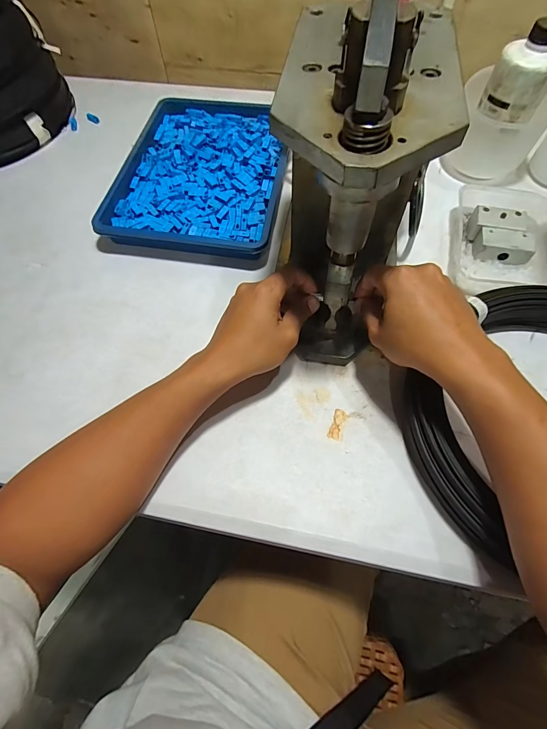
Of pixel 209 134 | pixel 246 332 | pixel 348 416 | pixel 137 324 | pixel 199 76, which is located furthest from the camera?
pixel 199 76

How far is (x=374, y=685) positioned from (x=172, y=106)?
34.77 inches

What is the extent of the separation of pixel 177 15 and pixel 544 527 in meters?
0.969

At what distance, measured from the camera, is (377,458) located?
0.345m

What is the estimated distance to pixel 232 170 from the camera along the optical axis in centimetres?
52.2

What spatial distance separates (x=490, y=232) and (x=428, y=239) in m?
0.073

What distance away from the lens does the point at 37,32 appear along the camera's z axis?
54.6 cm

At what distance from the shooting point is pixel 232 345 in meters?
0.319

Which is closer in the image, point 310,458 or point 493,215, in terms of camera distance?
point 310,458

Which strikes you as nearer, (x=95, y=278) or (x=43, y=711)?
(x=95, y=278)

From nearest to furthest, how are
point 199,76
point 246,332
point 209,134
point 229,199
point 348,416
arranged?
1. point 246,332
2. point 348,416
3. point 229,199
4. point 209,134
5. point 199,76

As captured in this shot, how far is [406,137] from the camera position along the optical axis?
0.734 ft

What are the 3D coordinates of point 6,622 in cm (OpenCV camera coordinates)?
(-17.0, 16.4, 22.0)

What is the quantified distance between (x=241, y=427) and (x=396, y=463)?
0.160 meters

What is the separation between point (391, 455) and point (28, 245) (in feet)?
1.813

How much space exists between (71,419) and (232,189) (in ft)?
1.246

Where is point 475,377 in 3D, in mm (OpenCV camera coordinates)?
(150, 9, 256)

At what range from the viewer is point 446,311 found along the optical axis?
0.281 meters

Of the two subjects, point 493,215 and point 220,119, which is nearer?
point 493,215

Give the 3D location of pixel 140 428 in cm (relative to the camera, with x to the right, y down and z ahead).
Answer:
(-11.4, 5.5, 29.7)

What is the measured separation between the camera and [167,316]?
429mm

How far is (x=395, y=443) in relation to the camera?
352mm

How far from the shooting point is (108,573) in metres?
0.914
